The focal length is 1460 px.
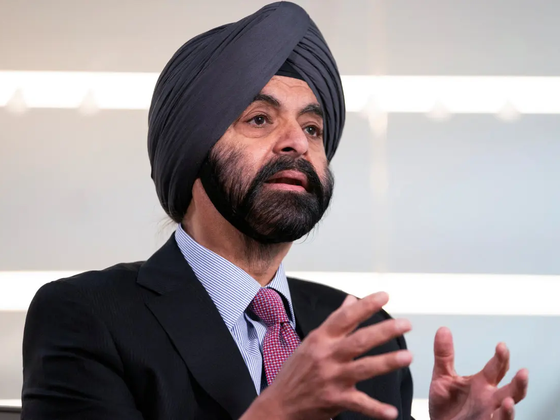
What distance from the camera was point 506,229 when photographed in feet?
18.2

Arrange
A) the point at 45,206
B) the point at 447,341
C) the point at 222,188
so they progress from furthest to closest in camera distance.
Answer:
the point at 45,206 > the point at 222,188 > the point at 447,341

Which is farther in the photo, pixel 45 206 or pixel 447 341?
pixel 45 206

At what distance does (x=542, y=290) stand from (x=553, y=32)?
102cm

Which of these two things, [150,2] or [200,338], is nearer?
[200,338]

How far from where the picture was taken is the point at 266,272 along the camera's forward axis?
10.1 feet

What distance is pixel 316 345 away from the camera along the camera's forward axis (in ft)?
6.50

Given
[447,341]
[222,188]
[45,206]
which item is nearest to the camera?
[447,341]

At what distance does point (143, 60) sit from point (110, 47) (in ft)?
0.45

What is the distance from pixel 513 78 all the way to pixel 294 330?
2.82 metres

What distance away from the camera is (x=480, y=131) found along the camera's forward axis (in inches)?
221

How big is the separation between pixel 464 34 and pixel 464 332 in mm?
1165

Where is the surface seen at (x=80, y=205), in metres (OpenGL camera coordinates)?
(-0.74, 0.02, -5.40)

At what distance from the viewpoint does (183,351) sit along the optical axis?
268 centimetres

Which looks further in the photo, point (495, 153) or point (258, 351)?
point (495, 153)

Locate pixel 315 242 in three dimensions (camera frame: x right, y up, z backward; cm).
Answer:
(13, -12, -547)

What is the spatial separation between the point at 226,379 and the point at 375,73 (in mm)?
3146

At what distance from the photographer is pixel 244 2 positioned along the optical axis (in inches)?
222

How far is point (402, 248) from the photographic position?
5.52 metres

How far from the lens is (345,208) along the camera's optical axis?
217 inches

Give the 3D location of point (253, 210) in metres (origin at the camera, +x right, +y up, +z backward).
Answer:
(-0.05, 0.00, -2.89)

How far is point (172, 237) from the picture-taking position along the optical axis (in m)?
3.27

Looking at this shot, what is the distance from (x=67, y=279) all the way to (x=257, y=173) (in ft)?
1.43
